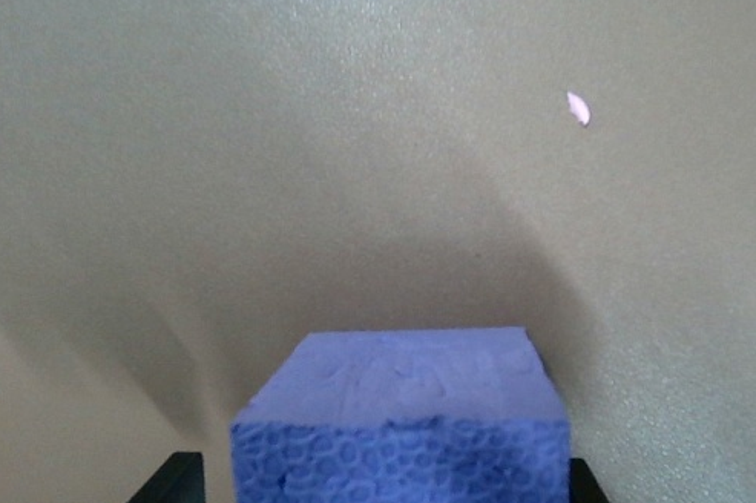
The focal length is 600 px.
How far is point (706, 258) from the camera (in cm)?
15.3
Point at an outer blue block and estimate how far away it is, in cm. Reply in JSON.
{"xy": [401, 459], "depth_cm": 10.2}
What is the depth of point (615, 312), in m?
0.157
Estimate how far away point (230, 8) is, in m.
0.152
